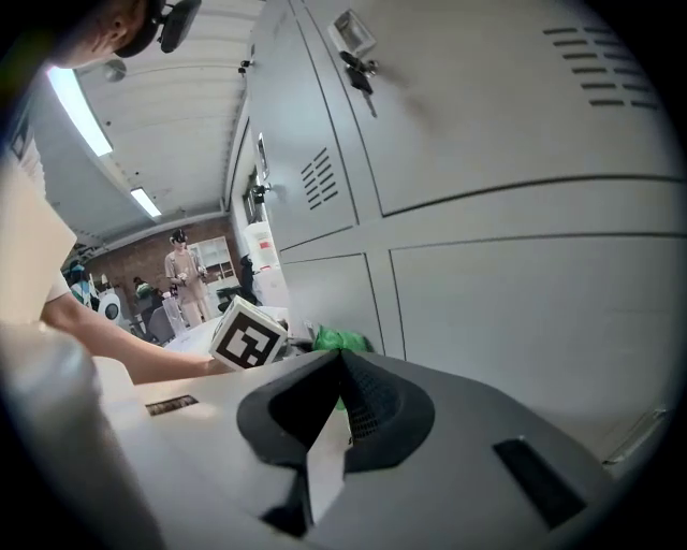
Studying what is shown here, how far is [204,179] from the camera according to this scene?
2.432m

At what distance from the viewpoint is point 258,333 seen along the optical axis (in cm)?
15.5

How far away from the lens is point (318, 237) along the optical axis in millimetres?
234

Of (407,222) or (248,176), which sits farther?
(248,176)

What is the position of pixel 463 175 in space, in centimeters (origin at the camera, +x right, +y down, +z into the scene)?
(8.0, -6.4, 8.4)

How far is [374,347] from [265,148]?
0.432 metres

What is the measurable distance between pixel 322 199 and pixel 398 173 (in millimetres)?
109

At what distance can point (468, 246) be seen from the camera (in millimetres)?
97

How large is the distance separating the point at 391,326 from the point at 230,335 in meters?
0.176

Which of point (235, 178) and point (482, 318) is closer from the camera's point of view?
point (482, 318)

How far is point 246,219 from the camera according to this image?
342.1 centimetres

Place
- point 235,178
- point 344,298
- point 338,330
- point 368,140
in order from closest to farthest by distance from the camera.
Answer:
1. point 368,140
2. point 344,298
3. point 338,330
4. point 235,178

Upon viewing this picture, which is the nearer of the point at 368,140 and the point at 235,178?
the point at 368,140

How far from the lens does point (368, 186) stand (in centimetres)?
14.3

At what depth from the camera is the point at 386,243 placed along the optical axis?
0.489 feet

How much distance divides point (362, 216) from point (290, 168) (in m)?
0.171

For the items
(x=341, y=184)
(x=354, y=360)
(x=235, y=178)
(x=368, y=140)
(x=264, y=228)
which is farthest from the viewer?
(x=235, y=178)

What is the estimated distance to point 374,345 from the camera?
21.2 cm

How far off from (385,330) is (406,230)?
0.119m

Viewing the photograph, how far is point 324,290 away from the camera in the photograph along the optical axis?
0.264m

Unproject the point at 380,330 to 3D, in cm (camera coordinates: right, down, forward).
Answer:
(4.6, 7.3, 19.4)

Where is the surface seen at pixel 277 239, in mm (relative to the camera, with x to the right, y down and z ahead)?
(-152, -77, 354)

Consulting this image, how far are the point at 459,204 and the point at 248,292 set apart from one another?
2.812 meters
